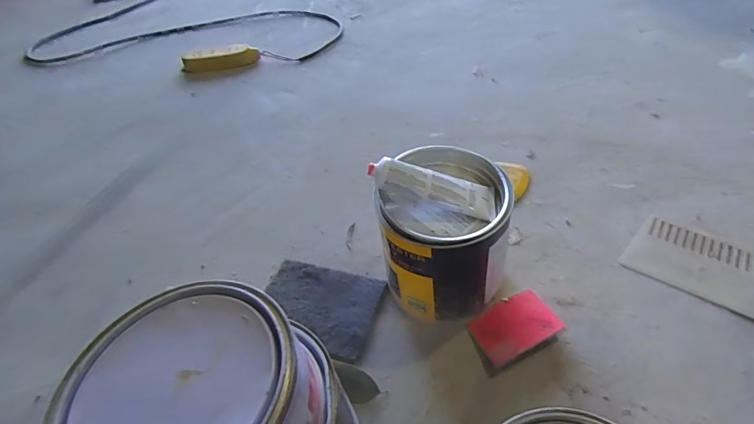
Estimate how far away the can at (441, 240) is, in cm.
51.4
